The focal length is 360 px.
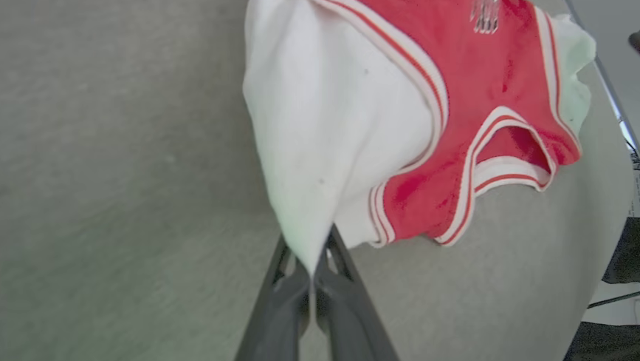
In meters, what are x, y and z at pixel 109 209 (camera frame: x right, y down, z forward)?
(-0.084, 0.012, 0.143)

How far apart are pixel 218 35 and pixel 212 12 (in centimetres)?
1.5

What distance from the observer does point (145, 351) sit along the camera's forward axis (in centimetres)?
13.8

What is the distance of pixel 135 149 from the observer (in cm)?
15.3

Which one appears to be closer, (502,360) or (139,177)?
(139,177)

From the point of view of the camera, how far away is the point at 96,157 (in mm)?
145

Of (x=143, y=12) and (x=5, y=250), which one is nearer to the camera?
(x=5, y=250)

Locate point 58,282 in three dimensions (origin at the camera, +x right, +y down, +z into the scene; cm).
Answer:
(-9.6, 3.7, 13.0)

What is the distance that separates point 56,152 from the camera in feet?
0.457

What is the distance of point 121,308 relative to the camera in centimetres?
13.7

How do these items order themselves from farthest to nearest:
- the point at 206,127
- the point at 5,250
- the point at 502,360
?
the point at 502,360 > the point at 206,127 > the point at 5,250

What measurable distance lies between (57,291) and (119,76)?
92mm

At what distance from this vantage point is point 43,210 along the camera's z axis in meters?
0.133

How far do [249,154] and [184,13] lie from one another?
0.268ft

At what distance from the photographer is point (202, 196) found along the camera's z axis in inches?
6.38

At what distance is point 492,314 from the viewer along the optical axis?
0.845ft

